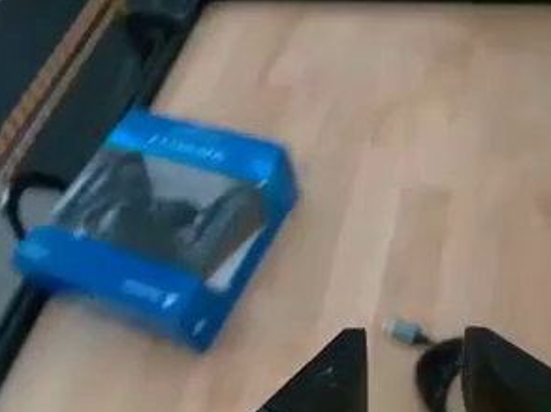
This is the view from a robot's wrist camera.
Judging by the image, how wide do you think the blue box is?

18 centimeters

